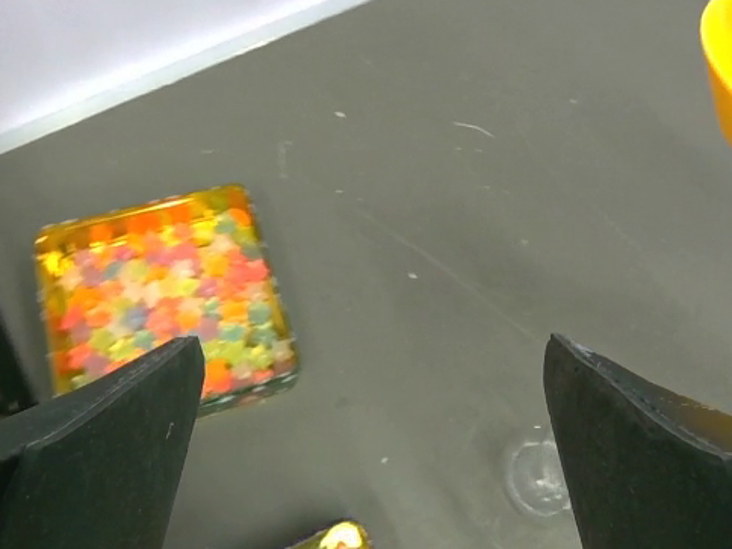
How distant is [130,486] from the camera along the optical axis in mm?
107

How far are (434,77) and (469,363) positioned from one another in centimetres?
30.9

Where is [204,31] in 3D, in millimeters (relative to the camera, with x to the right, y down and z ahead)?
(-167, -252, 605)

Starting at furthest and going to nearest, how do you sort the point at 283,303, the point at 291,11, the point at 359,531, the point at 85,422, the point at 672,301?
the point at 291,11 > the point at 672,301 > the point at 283,303 > the point at 359,531 > the point at 85,422

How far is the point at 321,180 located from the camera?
559 millimetres

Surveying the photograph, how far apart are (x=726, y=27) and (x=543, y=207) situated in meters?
0.283

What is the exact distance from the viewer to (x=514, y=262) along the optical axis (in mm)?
544

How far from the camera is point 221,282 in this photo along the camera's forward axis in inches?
19.50

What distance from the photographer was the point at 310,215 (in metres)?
0.543

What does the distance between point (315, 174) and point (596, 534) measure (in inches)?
18.88

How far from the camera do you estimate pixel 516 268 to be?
21.31 inches

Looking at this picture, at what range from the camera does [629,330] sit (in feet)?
1.730

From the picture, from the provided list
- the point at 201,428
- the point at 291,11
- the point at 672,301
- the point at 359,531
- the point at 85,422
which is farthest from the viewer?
the point at 291,11

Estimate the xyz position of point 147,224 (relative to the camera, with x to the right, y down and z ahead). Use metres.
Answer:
(-0.186, -0.043, 0.501)

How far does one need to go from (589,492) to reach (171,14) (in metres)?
0.587

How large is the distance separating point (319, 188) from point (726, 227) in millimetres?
405

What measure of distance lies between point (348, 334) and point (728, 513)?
43.4cm

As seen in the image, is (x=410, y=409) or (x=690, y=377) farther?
(x=690, y=377)

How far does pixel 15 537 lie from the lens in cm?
7.3

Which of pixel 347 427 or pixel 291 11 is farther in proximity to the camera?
pixel 291 11

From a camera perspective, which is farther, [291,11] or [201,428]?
[291,11]

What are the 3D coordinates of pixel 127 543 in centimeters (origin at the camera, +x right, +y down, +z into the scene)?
(-4.3, 4.9, 10.6)

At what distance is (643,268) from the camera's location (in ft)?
1.818
